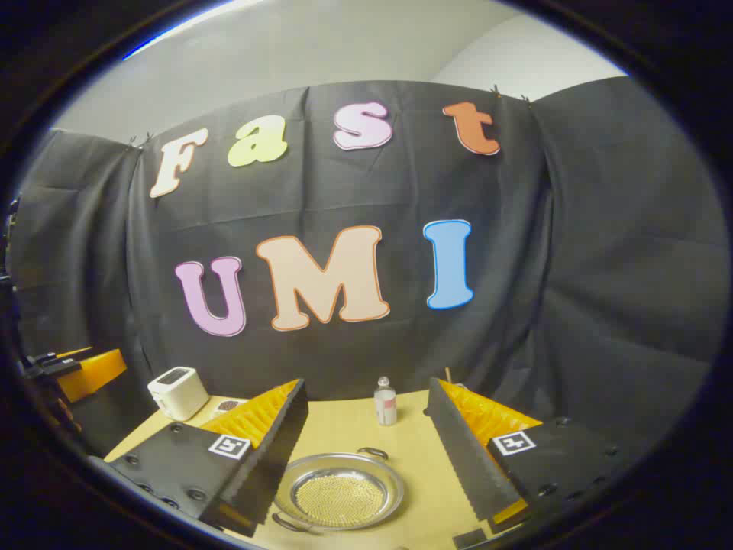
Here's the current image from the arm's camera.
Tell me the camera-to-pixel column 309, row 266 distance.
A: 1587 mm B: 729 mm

B: 729 mm

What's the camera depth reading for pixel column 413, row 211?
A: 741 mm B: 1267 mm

A: 741 mm

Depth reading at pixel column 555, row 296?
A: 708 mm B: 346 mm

A: 708 mm

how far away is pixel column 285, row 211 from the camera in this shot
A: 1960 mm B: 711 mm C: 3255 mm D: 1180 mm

B: 711 mm

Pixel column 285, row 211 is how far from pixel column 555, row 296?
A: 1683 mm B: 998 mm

B: 998 mm

